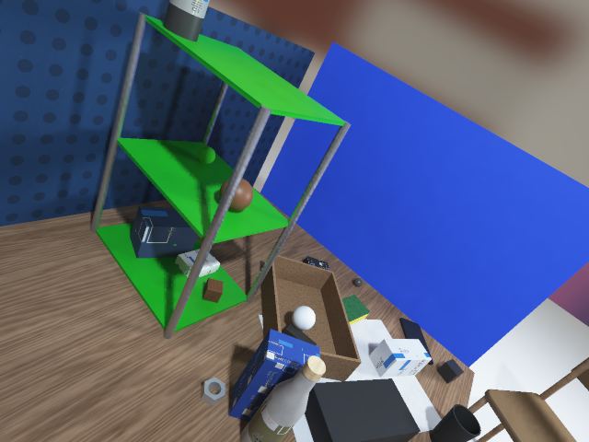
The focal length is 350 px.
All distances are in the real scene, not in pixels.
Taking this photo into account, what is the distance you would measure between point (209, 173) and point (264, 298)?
0.340 m

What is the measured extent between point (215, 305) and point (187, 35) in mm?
557

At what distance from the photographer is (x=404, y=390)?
87.9cm

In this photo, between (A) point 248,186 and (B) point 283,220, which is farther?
(B) point 283,220

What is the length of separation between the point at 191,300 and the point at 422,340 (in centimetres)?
71.0

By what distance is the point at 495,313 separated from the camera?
1.127 metres

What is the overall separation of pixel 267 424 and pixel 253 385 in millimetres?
63

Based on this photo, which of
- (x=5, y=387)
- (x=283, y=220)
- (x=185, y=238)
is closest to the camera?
(x=5, y=387)

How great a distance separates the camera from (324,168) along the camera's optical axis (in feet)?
2.297

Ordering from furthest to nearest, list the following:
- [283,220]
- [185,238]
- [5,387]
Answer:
[185,238]
[283,220]
[5,387]

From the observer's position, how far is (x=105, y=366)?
0.606 metres

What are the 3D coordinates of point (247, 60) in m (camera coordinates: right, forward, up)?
(-0.097, 0.719, 0.327)

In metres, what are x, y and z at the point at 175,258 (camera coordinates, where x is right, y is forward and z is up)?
(-0.298, 0.882, -0.093)

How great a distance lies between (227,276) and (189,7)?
0.597 meters

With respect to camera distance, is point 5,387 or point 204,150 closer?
point 5,387

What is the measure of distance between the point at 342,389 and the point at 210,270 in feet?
1.358

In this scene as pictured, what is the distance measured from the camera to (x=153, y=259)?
33.31 inches

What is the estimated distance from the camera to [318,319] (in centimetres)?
94.3

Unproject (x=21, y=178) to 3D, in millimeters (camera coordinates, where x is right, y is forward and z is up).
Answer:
(-547, 706, 86)

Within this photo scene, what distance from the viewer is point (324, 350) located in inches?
33.96

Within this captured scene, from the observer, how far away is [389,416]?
28.40 inches

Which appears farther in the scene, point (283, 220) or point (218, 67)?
point (283, 220)

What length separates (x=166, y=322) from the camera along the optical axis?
72.2 centimetres
